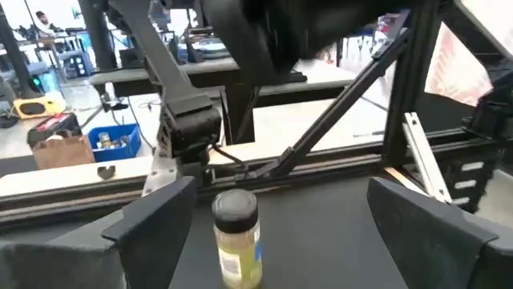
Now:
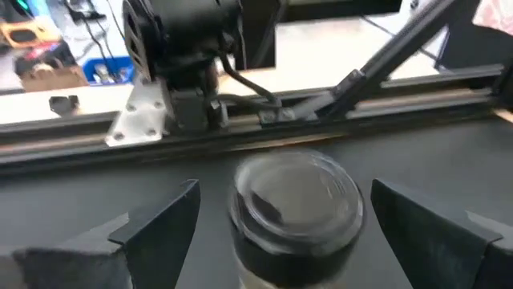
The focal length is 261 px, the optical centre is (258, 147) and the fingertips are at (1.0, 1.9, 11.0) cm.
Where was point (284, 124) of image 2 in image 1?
[249, 180]
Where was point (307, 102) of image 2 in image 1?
[264, 166]
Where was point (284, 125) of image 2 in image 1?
[249, 181]
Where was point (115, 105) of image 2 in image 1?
[142, 171]
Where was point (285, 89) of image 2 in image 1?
[252, 158]
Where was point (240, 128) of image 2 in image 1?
[222, 183]
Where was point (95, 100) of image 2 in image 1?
[128, 168]
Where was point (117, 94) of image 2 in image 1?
[141, 164]
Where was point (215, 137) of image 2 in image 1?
[207, 190]
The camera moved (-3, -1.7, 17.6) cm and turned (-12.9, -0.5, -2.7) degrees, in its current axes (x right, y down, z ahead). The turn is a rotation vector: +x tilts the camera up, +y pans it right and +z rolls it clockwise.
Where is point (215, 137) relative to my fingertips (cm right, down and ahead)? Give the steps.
Match in image 1: (207, 190)
Lens distortion: small
Corrected for the turn = (207, 190) rotated by (12.9, 0.5, 2.7) degrees = (209, 128)
Disparity in y = 128 - 137 = -9 px, too small to triangulate
Depth ≈ 24.0 cm
Right of the camera = (x - centre x) · depth / focal length = (215 - 258) · 24.0 / 261 = -4.0 cm
Down from the camera = (y - centre y) · depth / focal length = (137 - 147) · 24.0 / 261 = -0.9 cm
Offset = (right, down, depth) - fingertips = (-4.0, -0.9, 24.0) - (1.0, 1.9, 11.0) = (-5.0, -2.8, 13.0) cm
Between the fingers? no
